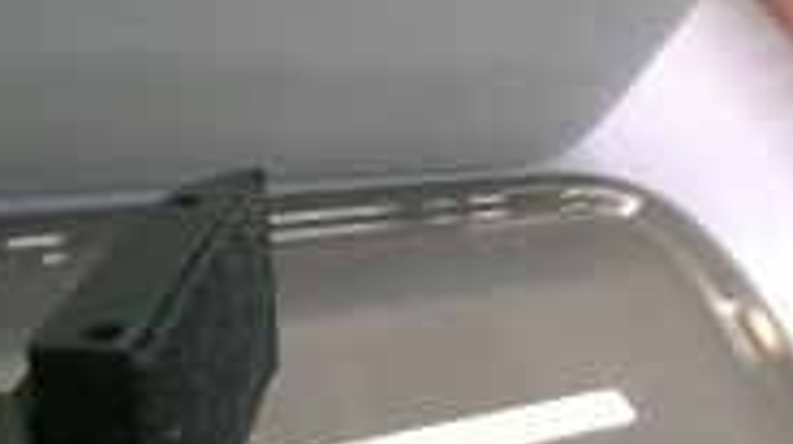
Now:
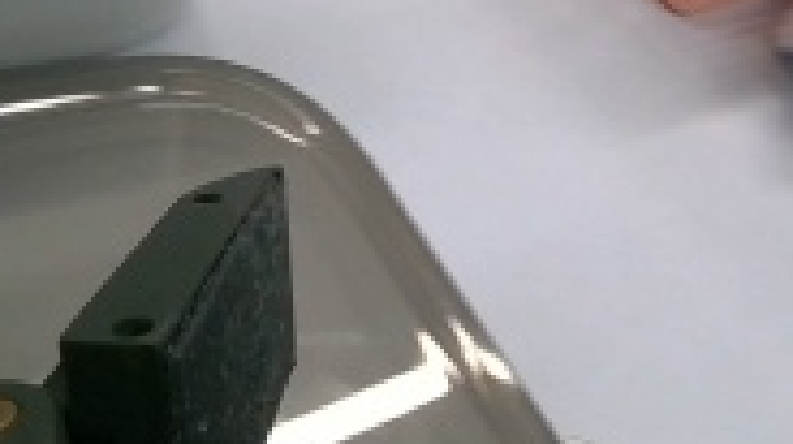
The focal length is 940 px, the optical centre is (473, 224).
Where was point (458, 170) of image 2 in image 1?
[788, 293]
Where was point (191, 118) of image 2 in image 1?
[602, 226]
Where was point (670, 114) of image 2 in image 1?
out of view
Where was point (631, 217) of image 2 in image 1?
out of view
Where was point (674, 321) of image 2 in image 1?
out of view
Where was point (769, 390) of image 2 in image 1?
out of view
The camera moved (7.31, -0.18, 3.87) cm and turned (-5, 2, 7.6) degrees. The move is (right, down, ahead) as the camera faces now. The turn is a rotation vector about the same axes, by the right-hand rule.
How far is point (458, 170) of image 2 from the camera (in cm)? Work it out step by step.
Match in image 1: (788, 293)
Lens distortion: small
Corrected for the turn = (788, 293) rotated by (5, -2, -7.6) degrees = (753, 171)
Shift in x = 753 − 458 = 295 px
Pixels from centre = 753 − 473 = 280 px
Depth = (focal length × move right − pixels from centre × move ahead) ÷ shift = (940 × 7.31 − 280 × 3.87) ÷ 295 = (6871.4 − 1083.6) ÷ 295 = 5787.8 ÷ 295 = 19.6 cm
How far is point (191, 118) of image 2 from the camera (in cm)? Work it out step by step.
Match in image 1: (602, 226)
Lens distortion: small
Corrected for the turn = (602, 226) rotated by (5, -2, -7.6) degrees = (563, 129)
Shift in x = 563 − 191 = 372 px
Pixels from centre = 563 − 473 = 90 px
Depth = (focal length × move right − pixels from centre × move ahead) ÷ shift = (940 × 7.31 − 90 × 3.87) ÷ 372 = (6871.4 − 348.3) ÷ 372 = 6523.1 ÷ 372 = 17.5 cm
